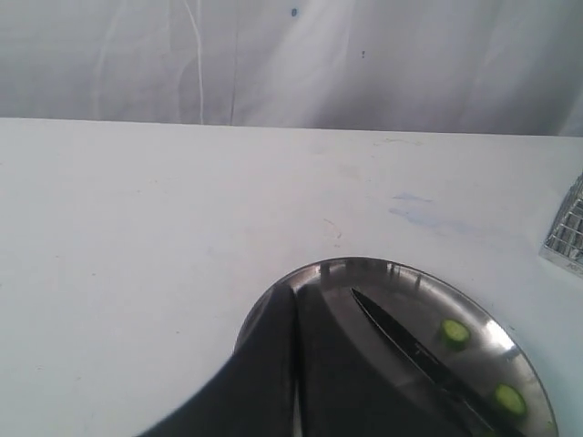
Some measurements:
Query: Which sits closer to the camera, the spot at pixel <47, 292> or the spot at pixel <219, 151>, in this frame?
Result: The spot at pixel <47, 292>
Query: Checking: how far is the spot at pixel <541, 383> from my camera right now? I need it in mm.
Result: 379 millimeters
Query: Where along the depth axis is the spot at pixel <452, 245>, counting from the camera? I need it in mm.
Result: 526 millimeters
